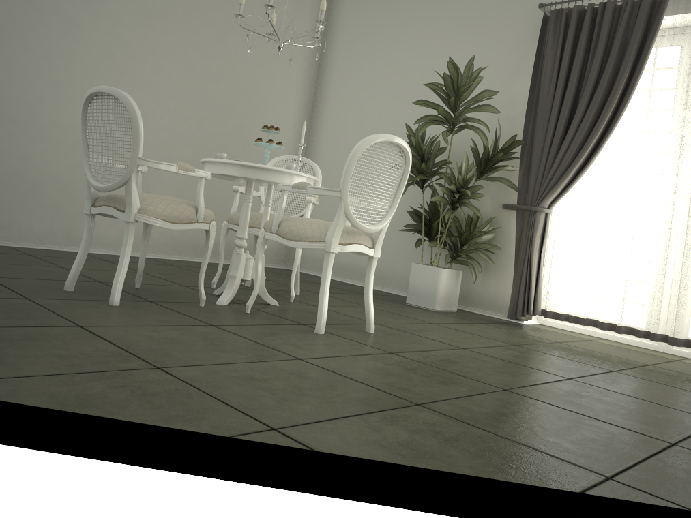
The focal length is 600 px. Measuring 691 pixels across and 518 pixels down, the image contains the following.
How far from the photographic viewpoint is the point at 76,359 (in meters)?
1.93

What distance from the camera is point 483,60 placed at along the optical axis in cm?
545

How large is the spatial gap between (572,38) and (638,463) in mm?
3795

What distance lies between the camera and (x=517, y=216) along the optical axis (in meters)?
4.95

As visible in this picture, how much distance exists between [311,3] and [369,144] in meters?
4.50

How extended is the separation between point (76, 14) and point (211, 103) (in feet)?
4.88

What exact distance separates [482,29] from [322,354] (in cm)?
409

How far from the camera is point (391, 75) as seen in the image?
621 centimetres

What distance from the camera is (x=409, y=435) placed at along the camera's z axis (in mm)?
1705

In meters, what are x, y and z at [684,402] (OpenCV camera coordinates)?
(1.52, 0.64, 2.77)

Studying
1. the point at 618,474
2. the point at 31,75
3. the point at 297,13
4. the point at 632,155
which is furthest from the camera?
the point at 297,13

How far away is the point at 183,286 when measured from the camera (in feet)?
13.4

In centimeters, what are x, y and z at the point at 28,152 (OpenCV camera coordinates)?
(-260, -87, 488)

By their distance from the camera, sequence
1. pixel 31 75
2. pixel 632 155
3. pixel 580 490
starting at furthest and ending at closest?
pixel 31 75
pixel 632 155
pixel 580 490

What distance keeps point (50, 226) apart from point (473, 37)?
13.6 feet

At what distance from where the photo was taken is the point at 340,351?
2714 millimetres

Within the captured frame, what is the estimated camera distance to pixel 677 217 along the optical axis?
13.8ft

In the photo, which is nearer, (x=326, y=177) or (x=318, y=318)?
(x=318, y=318)

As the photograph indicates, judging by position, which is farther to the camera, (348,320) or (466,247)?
(466,247)

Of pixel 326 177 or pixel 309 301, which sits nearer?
pixel 309 301

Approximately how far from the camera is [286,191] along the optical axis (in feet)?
10.6

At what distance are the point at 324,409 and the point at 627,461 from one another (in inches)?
34.5

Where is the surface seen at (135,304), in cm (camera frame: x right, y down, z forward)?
(-107, 23, 310)
